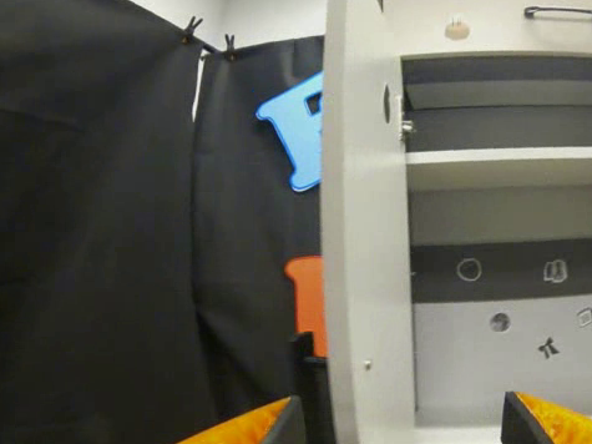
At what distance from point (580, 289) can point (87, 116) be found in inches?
40.25

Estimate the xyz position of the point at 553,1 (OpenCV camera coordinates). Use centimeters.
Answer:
(30.3, -33.3, 35.9)

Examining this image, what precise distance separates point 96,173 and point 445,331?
0.765 m

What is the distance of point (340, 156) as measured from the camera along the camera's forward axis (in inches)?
8.05

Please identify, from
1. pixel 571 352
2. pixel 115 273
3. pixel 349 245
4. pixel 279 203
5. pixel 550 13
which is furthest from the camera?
pixel 279 203

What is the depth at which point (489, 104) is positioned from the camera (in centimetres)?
59.1

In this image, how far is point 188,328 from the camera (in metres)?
0.926

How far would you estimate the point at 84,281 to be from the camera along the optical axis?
723 mm

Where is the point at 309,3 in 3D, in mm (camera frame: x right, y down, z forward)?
(-9, -1001, 1408)

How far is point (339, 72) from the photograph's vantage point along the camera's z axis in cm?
20.8

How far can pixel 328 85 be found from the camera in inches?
8.25

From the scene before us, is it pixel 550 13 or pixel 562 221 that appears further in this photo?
pixel 562 221

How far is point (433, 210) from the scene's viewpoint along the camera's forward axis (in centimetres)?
63.4

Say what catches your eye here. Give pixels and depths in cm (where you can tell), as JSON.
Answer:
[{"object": "shoe cabinet", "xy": [545, 16], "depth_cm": 36.4}, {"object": "shelves", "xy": [563, 167]}]

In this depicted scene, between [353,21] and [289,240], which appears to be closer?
[353,21]

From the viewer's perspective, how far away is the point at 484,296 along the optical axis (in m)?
0.597

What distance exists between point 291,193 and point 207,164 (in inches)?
9.31

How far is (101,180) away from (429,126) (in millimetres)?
666
